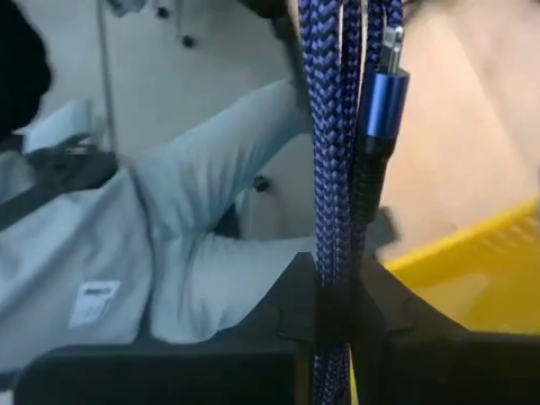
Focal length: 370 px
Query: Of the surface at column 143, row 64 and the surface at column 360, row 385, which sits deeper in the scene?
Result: surface at column 143, row 64
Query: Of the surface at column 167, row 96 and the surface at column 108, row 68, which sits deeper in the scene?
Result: surface at column 108, row 68
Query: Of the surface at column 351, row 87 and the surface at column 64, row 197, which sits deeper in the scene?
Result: surface at column 64, row 197
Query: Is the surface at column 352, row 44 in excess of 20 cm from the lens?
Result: no
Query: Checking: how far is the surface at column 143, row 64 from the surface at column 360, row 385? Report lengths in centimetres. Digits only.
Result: 236.3
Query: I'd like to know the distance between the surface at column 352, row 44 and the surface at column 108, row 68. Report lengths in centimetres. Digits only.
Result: 276.0
